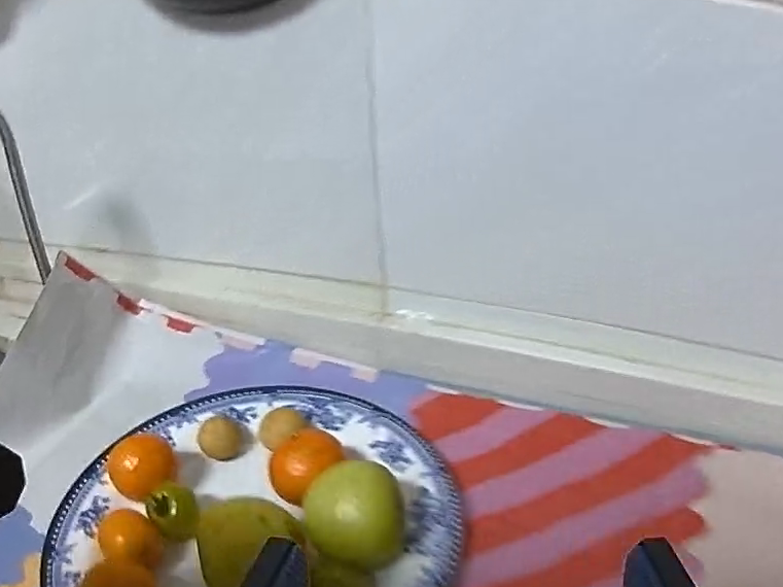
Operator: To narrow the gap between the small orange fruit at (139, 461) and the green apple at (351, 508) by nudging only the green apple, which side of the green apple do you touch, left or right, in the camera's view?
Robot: right
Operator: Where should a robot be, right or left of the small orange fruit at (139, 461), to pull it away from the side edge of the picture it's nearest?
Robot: right
